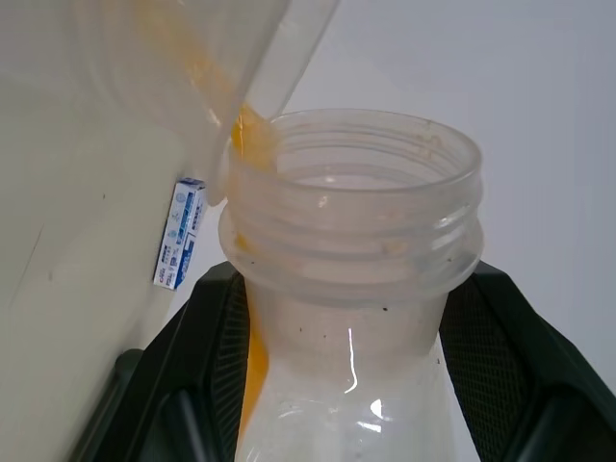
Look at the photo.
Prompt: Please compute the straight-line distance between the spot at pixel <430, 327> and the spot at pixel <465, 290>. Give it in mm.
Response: approx. 14 millimetres

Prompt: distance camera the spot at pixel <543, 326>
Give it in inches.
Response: approx. 2.6 inches

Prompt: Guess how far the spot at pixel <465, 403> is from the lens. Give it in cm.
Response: approx. 7.6 centimetres

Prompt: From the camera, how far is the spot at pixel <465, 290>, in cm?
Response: approx. 7.7 centimetres

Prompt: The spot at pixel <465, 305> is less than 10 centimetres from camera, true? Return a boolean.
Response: true

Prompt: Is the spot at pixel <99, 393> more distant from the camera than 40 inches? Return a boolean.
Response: false

